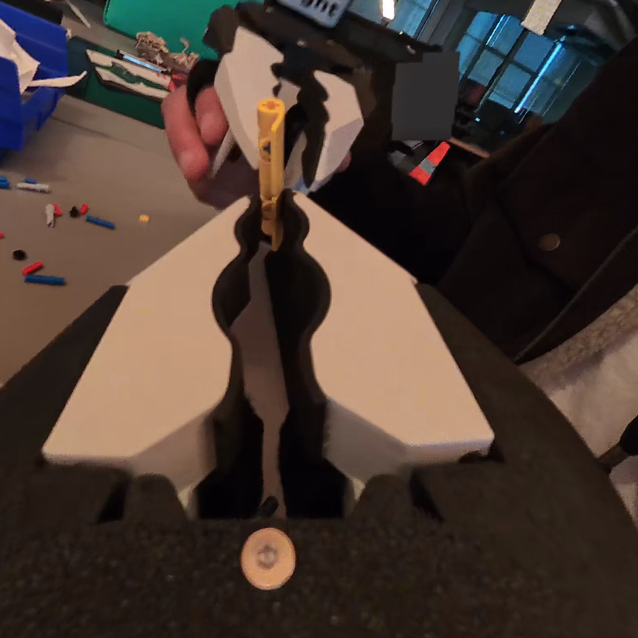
Input: I'd like the distance from the camera to point column 355, row 418. (in millimetres)
Output: 73 millimeters
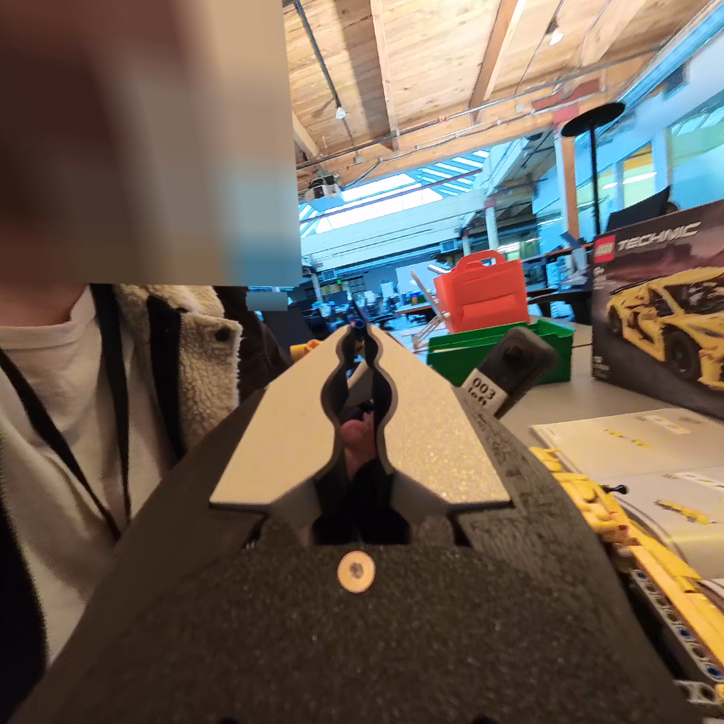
Input: I'd like the distance from the camera to the fleece jacket at column 203, row 352. (in millimetres)
Output: 277 millimeters
